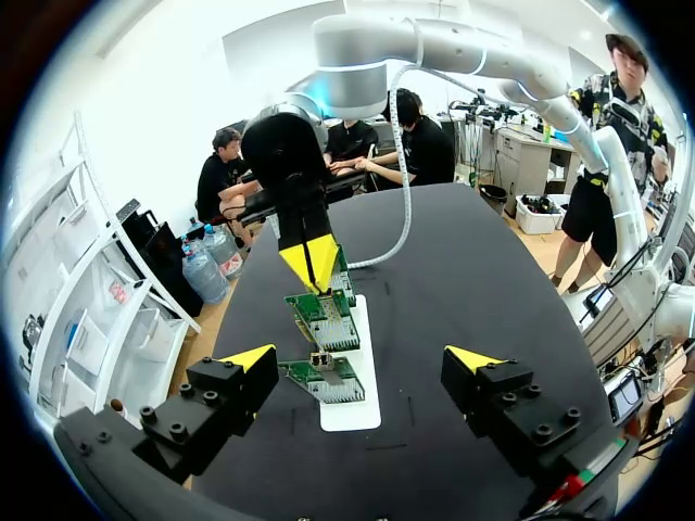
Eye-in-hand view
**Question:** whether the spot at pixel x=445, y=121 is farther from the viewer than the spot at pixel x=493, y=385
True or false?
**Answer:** True.

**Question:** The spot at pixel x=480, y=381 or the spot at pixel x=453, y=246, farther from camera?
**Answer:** spot at pixel x=453, y=246

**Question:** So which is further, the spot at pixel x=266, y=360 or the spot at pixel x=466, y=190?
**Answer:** spot at pixel x=466, y=190

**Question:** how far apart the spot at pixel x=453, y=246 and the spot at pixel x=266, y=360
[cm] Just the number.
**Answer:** 45.8

